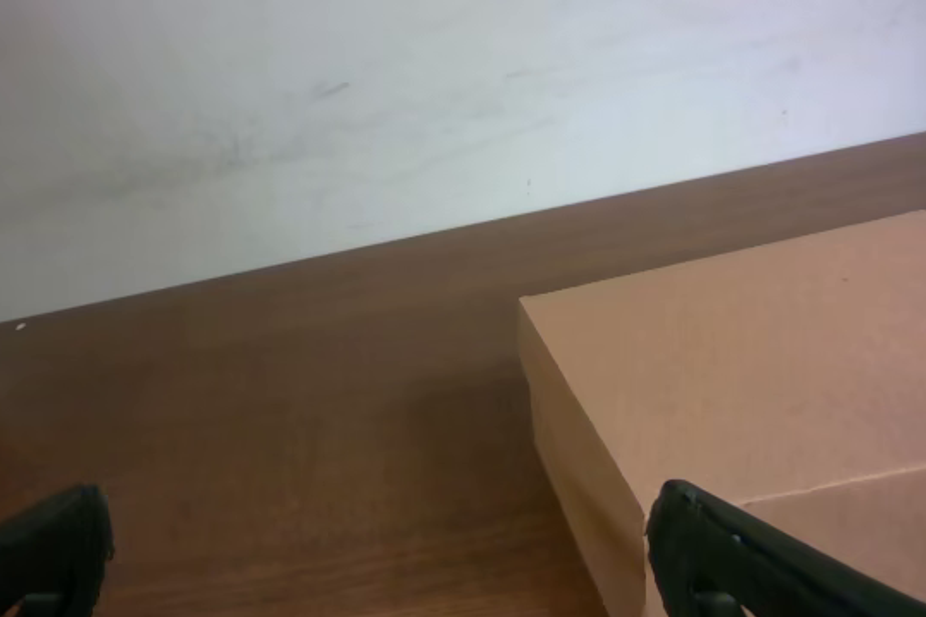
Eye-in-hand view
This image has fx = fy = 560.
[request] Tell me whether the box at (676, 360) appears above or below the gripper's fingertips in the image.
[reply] above
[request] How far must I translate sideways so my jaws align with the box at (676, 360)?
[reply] 11.7 centimetres to the right
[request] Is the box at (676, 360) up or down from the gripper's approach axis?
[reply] down
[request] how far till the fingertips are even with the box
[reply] roughly 12.0 centimetres
